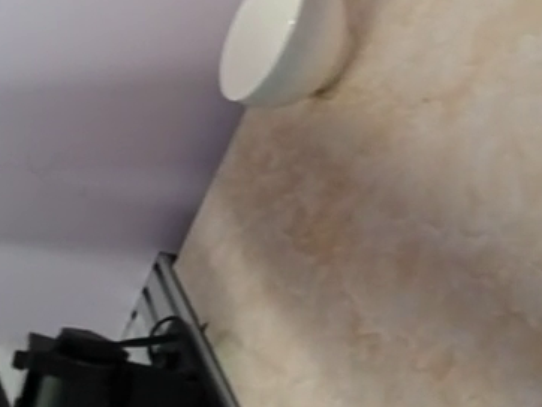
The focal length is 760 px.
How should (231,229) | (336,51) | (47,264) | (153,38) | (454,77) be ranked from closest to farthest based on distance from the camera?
(454,77), (336,51), (231,229), (153,38), (47,264)

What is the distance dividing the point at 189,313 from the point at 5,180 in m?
0.22

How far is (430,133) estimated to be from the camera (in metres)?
0.45

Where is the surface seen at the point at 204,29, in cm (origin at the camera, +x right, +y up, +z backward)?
(-6.3, 16.4, -71.1)

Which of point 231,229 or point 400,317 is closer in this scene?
point 400,317

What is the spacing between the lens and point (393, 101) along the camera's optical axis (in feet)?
1.63

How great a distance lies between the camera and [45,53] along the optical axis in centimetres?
67.6

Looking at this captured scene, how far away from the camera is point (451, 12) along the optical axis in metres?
0.47

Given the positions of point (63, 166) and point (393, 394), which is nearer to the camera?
point (393, 394)

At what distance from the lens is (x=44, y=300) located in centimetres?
78.0

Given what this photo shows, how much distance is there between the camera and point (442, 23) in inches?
18.73

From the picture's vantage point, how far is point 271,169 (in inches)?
24.46

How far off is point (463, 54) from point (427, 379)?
19.4 centimetres

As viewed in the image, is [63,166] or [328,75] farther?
[63,166]

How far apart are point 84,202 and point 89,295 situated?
0.11 metres

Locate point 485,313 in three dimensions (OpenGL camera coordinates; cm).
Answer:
(10.6, -5.4, -36.4)

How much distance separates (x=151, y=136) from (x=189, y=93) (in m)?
0.06

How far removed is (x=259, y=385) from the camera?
53.1 centimetres

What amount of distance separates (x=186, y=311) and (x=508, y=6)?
39.4cm

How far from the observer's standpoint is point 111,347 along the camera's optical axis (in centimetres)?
53.6

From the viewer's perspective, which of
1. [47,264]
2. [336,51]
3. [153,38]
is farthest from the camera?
[47,264]

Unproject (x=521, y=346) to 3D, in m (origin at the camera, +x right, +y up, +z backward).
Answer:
(0.115, -0.066, -0.336)

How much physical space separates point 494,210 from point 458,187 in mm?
36
